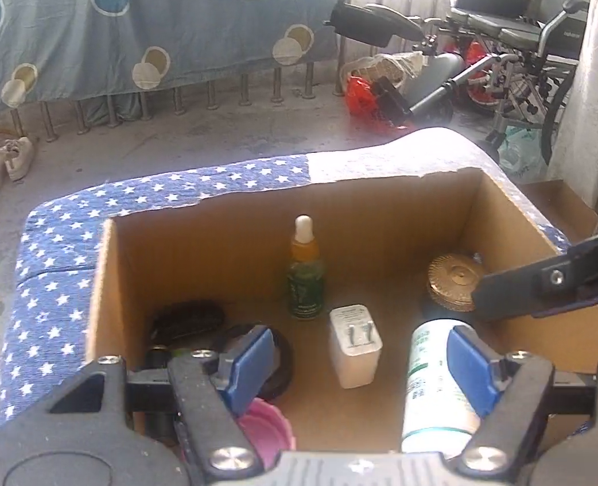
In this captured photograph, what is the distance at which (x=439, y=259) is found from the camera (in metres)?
0.395

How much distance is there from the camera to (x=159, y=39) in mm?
1557

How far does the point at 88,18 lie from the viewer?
138.6 centimetres

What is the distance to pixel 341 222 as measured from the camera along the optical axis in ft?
1.211

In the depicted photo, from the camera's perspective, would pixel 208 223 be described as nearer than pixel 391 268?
Yes

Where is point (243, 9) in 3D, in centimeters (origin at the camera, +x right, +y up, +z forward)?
(-25.8, 95.0, 157.5)

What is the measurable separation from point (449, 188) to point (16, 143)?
181.6 centimetres

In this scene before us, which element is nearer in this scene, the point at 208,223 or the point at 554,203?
the point at 208,223

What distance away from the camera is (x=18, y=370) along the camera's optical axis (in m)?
0.326

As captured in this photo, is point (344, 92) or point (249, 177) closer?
point (249, 177)

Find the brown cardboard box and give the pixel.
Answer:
(539, 342)

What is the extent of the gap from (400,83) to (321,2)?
502 millimetres

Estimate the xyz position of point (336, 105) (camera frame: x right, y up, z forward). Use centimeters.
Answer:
(16.0, 62.9, 190.5)

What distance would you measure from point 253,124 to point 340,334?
5.081 feet

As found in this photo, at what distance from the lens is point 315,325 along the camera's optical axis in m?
0.386

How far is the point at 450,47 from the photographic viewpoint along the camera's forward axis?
1.605 meters

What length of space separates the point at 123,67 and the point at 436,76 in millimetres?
1237

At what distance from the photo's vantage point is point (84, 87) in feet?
5.146
